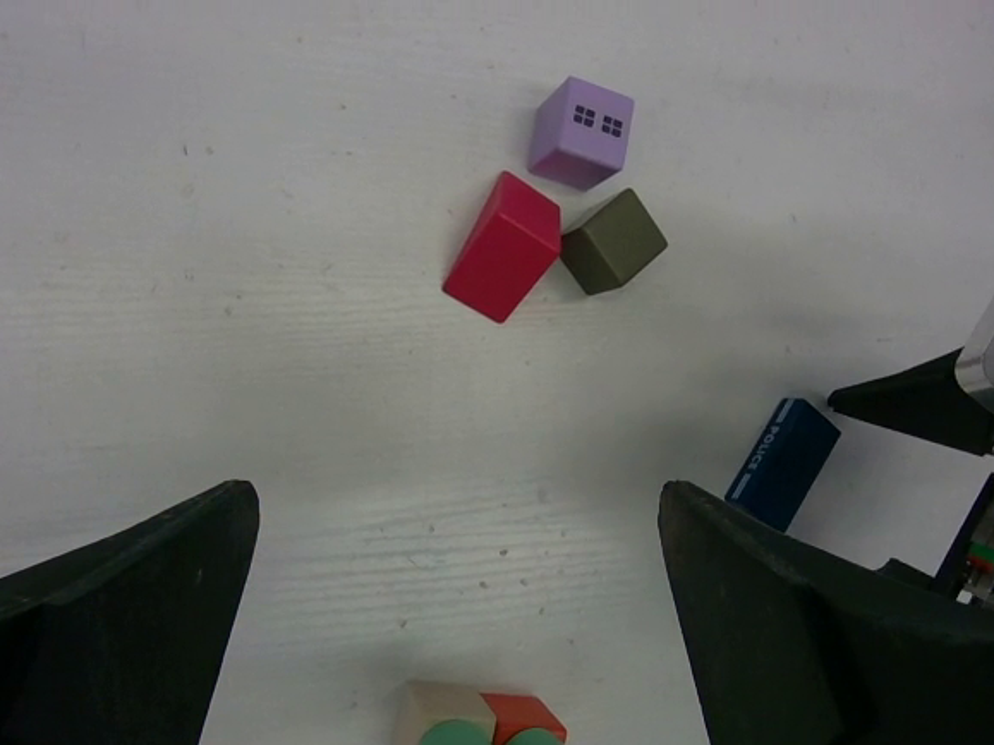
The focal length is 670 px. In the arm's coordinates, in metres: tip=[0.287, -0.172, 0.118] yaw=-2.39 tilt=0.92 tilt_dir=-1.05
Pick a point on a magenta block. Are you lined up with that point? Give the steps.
Magenta block: pixel (503, 246)
Spot straight below the gripper: (373, 492)
Gap right in the image ≈ 0.044 m
Gap up in the image ≈ 0.093 m
Image right, in the arm's axes = (cos(yaw), sin(yaw)) = (cos(-2.39), sin(-2.39)) = (-0.731, -0.683)
Image up, in the arm's axes = (-sin(yaw), cos(yaw)) = (0.683, -0.731)
Move = gap right * image right + gap up * image up = 0.044 * (-0.731, -0.683) + 0.093 * (0.683, -0.731) = (0.031, -0.098) m
Goal = tip + move = (0.287, -0.172) + (0.031, -0.098) = (0.318, -0.270) m
Length of the move = sqrt(0.031^2 + (-0.098)^2) = 0.103 m
Lined up (within 0.02 m)? 0.103 >= 0.02, so no
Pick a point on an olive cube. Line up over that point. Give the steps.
Olive cube: pixel (613, 241)
Spot straight below the gripper: (373, 492)
Gap right in the image ≈ 0.087 m
Gap up in the image ≈ 0.099 m
Image right, in the arm's axes = (cos(yaw), sin(yaw)) = (cos(-2.39), sin(-2.39)) = (-0.731, -0.683)
Image up, in the arm's axes = (-sin(yaw), cos(yaw)) = (0.683, -0.731)
Move = gap right * image right + gap up * image up = 0.087 * (-0.731, -0.683) + 0.099 * (0.683, -0.731) = (0.004, -0.132) m
Goal = tip + move = (0.287, -0.172) + (0.004, -0.132) = (0.291, -0.304) m
Length of the move = sqrt(0.004^2 + (-0.132)^2) = 0.132 m
Lined up before the move (within 0.02 m)? 0.132 >= 0.02, so no
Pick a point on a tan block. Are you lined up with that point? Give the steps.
Tan block: pixel (438, 718)
Spot straight below the gripper: (373, 492)
Gap right in the image ≈ 0.021 m
Gap up in the image ≈ -0.081 m
Image right, in the arm's axes = (cos(yaw), sin(yaw)) = (cos(-2.39), sin(-2.39)) = (-0.731, -0.683)
Image up, in the arm's axes = (-sin(yaw), cos(yaw)) = (0.683, -0.731)
Move = gap right * image right + gap up * image up = 0.021 * (-0.731, -0.683) + (-0.081) * (0.683, -0.731) = (-0.071, 0.045) m
Goal = tip + move = (0.287, -0.172) + (-0.071, 0.045) = (0.216, -0.127) m
Length of the move = sqrt((-0.071)^2 + 0.045^2) = 0.084 m
Lined up (within 0.02 m)? 0.084 >= 0.02, so no
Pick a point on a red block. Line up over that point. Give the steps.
Red block: pixel (529, 714)
Spot straight below the gripper: (373, 492)
Gap right in the image ≈ 0.061 m
Gap up in the image ≈ -0.088 m
Image right, in the arm's axes = (cos(yaw), sin(yaw)) = (cos(-2.39), sin(-2.39)) = (-0.731, -0.683)
Image up, in the arm's axes = (-sin(yaw), cos(yaw)) = (0.683, -0.731)
Move = gap right * image right + gap up * image up = 0.061 * (-0.731, -0.683) + (-0.088) * (0.683, -0.731) = (-0.105, 0.023) m
Goal = tip + move = (0.287, -0.172) + (-0.105, 0.023) = (0.182, -0.149) m
Length of the move = sqrt((-0.105)^2 + 0.023^2) = 0.107 m
Lined up before the move (within 0.02 m)? 0.107 >= 0.02, so no
